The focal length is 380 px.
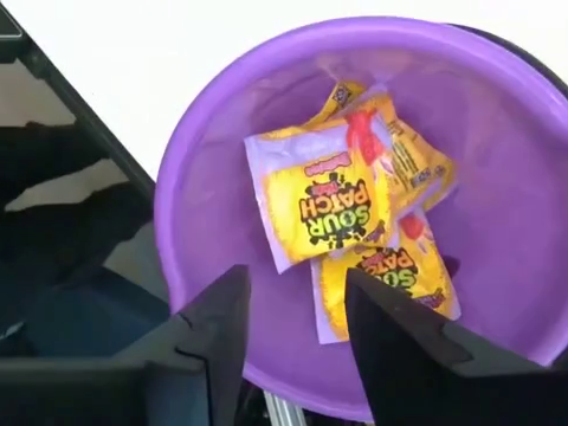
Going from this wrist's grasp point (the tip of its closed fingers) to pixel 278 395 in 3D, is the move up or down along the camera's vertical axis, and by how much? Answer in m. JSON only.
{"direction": "down", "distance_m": 0.067}

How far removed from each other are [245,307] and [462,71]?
99 mm

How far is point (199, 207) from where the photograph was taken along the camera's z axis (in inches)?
7.01

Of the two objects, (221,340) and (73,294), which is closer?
(221,340)

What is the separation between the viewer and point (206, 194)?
0.180 metres

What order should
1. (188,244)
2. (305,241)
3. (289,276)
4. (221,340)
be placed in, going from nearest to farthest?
1. (221,340)
2. (188,244)
3. (305,241)
4. (289,276)

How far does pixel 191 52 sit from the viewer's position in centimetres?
26.8

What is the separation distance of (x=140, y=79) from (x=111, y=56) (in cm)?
2.8

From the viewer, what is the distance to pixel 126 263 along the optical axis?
1088 millimetres

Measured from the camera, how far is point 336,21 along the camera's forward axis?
12.3cm

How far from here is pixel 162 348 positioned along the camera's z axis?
0.059m

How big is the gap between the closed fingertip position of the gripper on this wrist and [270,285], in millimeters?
104

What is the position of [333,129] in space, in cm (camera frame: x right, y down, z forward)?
(2.5, -4.3, 20.0)

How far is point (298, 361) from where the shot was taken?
19.0 cm

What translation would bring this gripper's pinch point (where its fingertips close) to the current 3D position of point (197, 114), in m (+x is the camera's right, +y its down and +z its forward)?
(-0.037, -0.056, 0.031)

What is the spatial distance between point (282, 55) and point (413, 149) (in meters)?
0.107

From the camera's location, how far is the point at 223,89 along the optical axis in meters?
0.135

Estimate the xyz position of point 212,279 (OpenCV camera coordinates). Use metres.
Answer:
(-0.035, 0.033, 0.185)

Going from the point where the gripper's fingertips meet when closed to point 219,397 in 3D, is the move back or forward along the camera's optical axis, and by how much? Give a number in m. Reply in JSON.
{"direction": "back", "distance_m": 0.045}

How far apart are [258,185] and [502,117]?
10.9 centimetres

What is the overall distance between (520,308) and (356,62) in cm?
11.8

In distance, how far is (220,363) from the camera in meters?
0.064

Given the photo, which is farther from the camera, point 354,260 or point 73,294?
point 73,294

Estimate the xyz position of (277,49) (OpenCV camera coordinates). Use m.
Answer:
(-0.002, -0.054, 0.127)

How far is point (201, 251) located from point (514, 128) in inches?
5.41

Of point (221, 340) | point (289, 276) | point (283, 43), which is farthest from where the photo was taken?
point (289, 276)

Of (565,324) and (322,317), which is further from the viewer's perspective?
(322,317)
